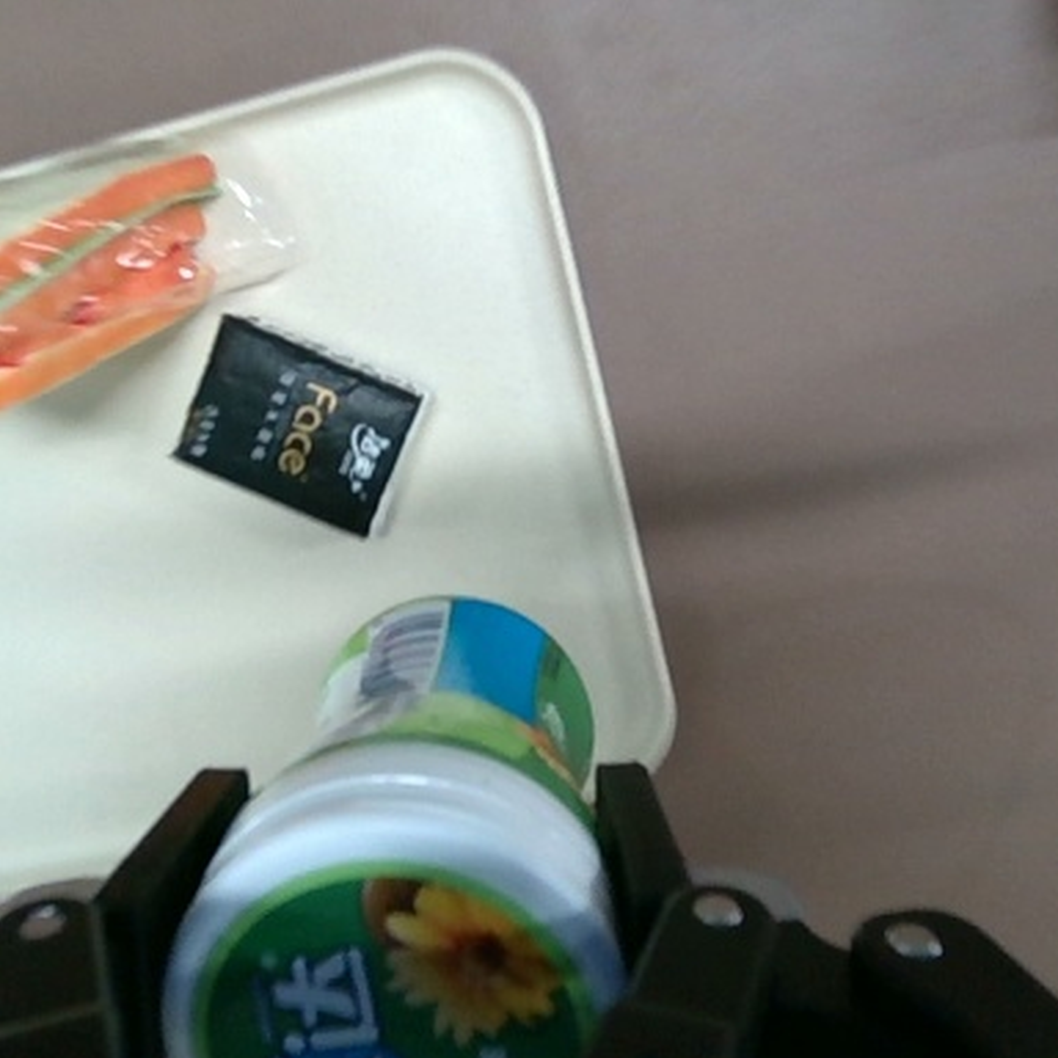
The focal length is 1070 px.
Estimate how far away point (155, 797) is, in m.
0.418
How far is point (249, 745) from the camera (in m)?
0.410
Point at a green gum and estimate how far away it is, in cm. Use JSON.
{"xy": [428, 880], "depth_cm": 11.0}
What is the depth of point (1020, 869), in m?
0.392
